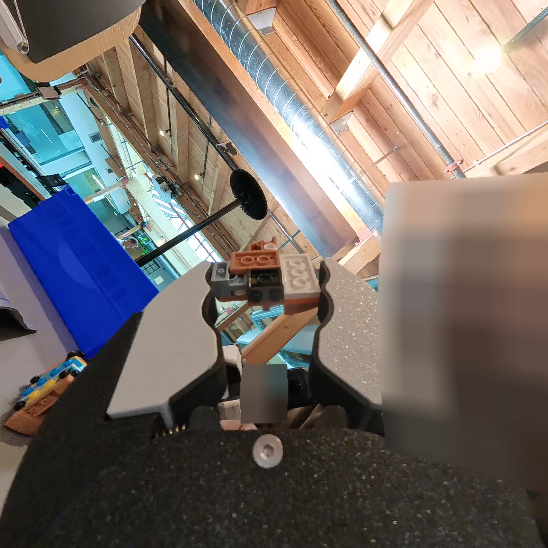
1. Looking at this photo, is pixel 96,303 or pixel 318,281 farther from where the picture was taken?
pixel 96,303
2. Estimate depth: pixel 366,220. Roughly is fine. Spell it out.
two hundred eighteen centimetres
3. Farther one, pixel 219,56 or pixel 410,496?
pixel 219,56
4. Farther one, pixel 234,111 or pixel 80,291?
pixel 234,111
